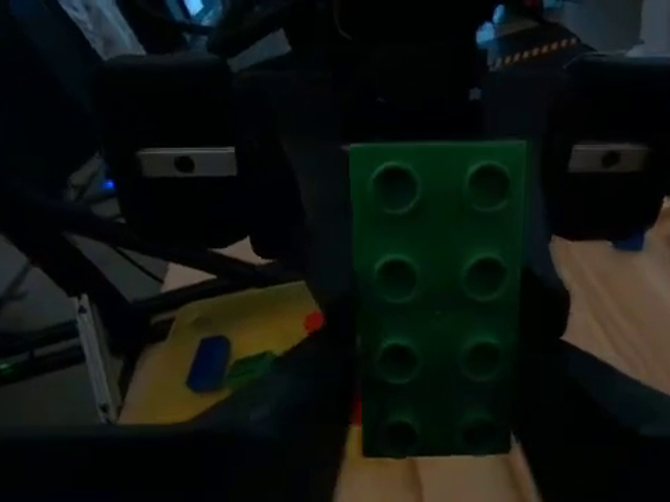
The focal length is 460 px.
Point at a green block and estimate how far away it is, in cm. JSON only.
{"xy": [438, 294], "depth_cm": 8.9}
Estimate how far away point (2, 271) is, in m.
2.67
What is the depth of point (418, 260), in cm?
8.7
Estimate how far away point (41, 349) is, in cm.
63.6
